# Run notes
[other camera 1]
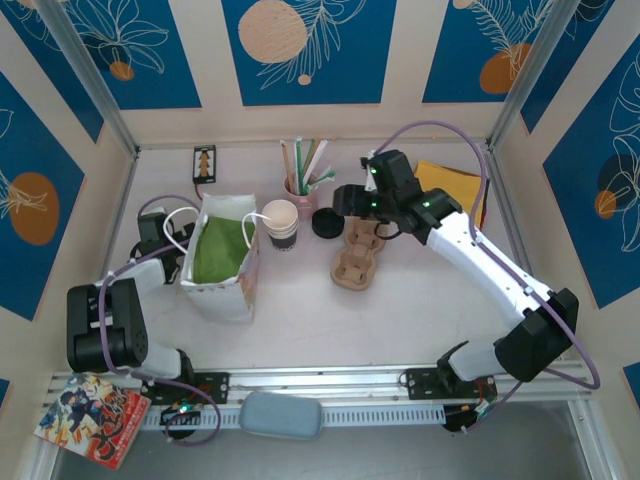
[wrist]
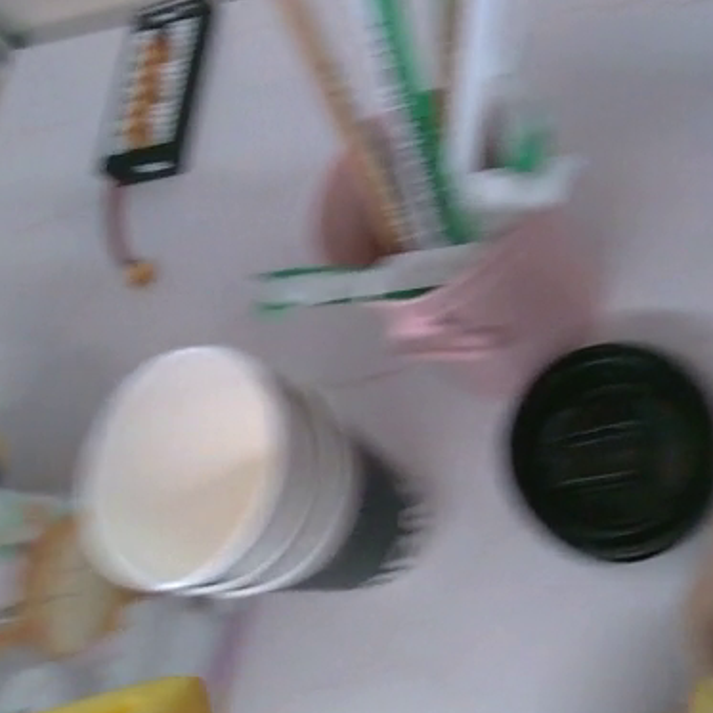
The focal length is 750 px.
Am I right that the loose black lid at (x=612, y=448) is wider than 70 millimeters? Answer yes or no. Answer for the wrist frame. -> Yes.
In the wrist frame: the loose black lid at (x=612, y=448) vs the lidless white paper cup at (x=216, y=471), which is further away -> The loose black lid.
